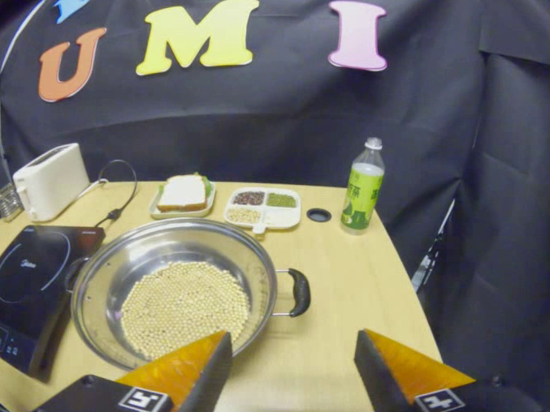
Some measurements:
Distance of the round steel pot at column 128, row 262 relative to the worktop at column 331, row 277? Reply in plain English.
The actual distance between the worktop at column 331, row 277 and the round steel pot at column 128, row 262 is close to 334 mm.
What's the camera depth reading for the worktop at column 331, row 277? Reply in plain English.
Looking through the camera, the worktop at column 331, row 277 is about 397 mm away.
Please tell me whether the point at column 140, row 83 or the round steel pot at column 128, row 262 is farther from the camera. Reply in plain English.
Of the point at column 140, row 83 and the round steel pot at column 128, row 262, the camera is farther from the point at column 140, row 83.
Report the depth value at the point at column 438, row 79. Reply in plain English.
Along the camera's viewing axis, the point at column 438, row 79 is 585 mm out.
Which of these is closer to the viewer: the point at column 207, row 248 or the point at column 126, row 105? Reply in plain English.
Looking at the point at column 207, row 248 and the point at column 126, row 105, the camera sits closer to the point at column 207, row 248.
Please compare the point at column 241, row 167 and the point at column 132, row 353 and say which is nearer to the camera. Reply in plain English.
Between the point at column 241, row 167 and the point at column 132, row 353, the one that comes first in depth is the point at column 132, row 353.
